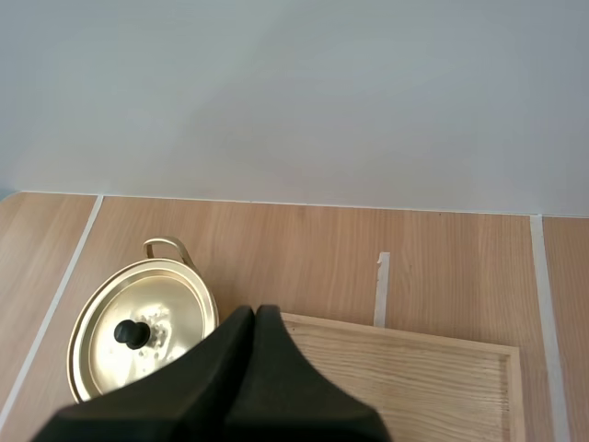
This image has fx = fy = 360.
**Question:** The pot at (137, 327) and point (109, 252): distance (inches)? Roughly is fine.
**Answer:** 8 in

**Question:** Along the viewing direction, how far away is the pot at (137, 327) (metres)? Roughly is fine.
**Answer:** 0.36 m

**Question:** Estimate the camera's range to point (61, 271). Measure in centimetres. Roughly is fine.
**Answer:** 53 cm

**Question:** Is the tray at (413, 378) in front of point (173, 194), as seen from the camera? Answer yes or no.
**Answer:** yes

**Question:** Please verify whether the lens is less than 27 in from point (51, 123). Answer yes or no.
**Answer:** yes

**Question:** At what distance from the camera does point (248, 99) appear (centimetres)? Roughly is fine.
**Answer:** 31 cm

